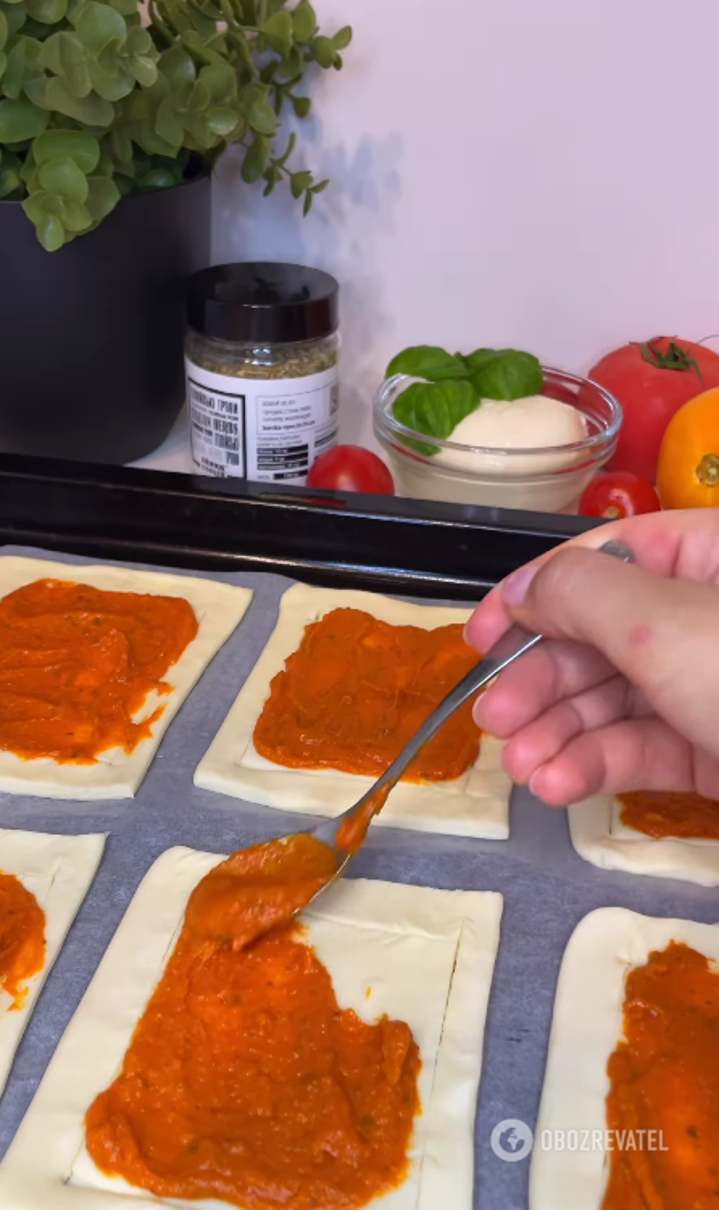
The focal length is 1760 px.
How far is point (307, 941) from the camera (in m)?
0.524
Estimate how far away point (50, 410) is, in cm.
66.7
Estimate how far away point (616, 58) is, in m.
0.668
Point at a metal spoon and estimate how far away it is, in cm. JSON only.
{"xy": [426, 732], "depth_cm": 52.6}
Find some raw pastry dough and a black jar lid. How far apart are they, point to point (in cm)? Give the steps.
Raw pastry dough: at (344, 788), depth: about 56.8 cm
Black jar lid: at (263, 303), depth: about 65.1 cm
Difference in the image plane: about 17.4 cm
Depth difference = 65.1 - 56.8 = 8.3 cm
Distance = sqrt(difference in the image plane^2 + depth difference^2) = sqrt(17.4^2 + 8.3^2) = 19.3 cm
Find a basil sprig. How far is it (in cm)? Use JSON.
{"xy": [458, 385], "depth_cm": 66.6}
